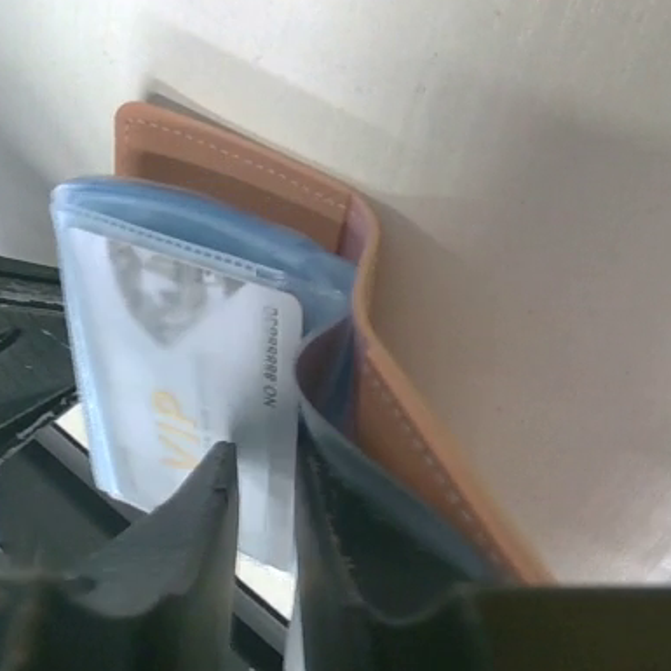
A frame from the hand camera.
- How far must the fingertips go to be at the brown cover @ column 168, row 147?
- about 0.070 m
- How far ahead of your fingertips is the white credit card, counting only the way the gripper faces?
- about 0.017 m
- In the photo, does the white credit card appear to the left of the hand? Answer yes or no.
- yes
